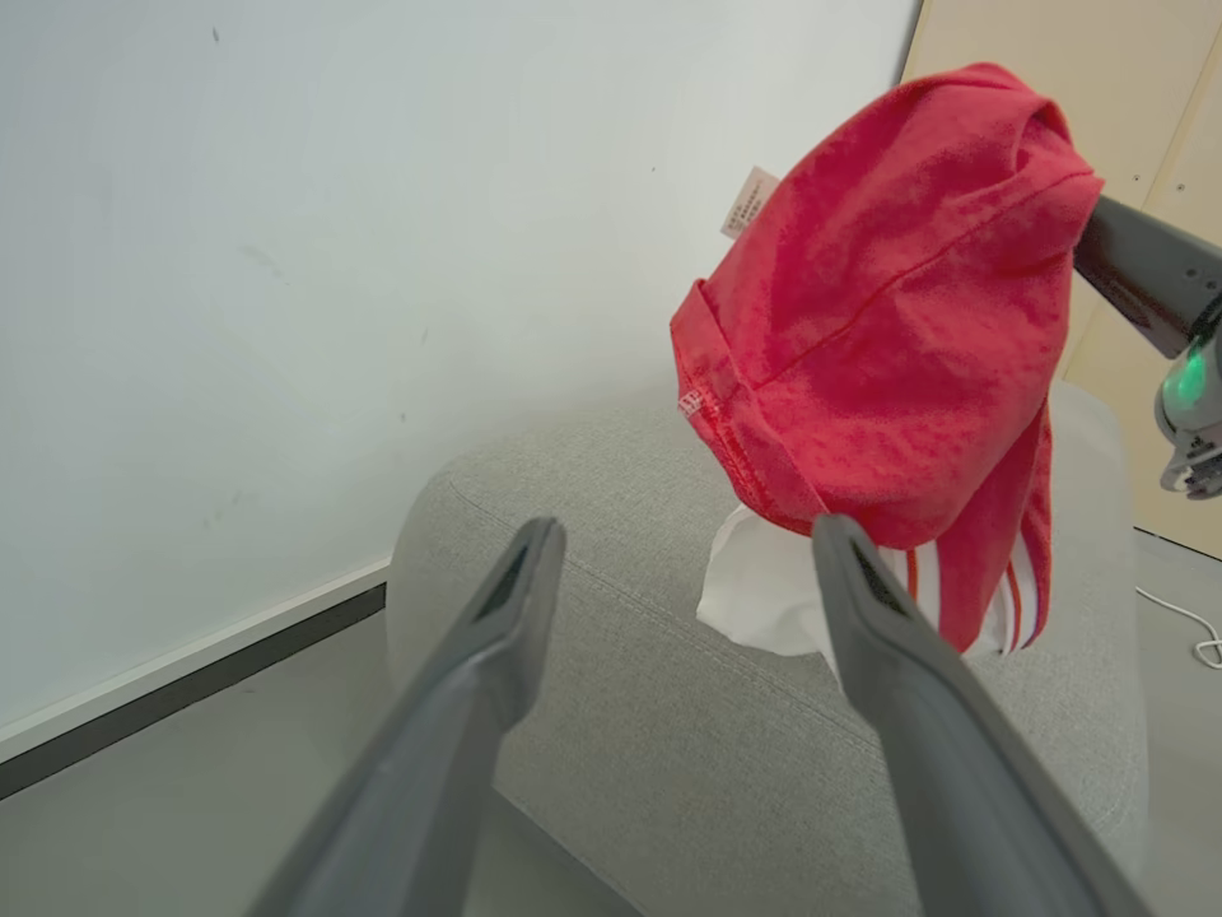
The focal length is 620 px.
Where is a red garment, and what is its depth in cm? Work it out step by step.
Position in the image: (872, 322)
Opposite edges: (673, 318), (1056, 366)
Size in the image = √((1056 - 673)² + (366 - 318)²) = 386 px
Actual size ≈ 12.2 cm
Depth = focal length · actual size / size in the image = 620 · 12.2 / 386 = 19.6 cm
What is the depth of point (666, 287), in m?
1.05
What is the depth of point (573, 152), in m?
0.77
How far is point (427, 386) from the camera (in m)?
0.73
